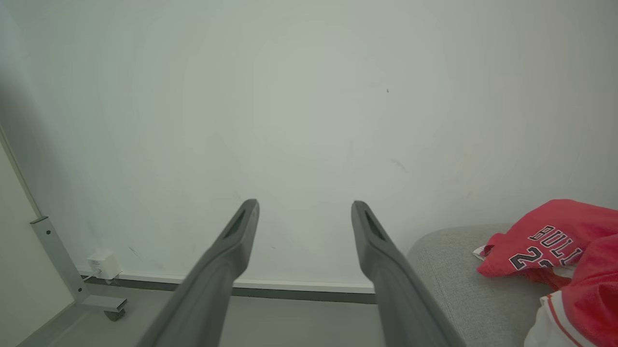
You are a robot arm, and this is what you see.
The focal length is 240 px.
Camera-wise, the clothing located at 555,239 or point 549,58, which is closer?
clothing located at 555,239
Camera-wise, point 320,91 or the seat located at 464,279, which is closer?
seat located at 464,279
Camera-wise, point 407,131 or point 483,274, which is closer?
point 483,274
Camera-wise, point 365,321 or point 206,280, which is closer?
point 206,280
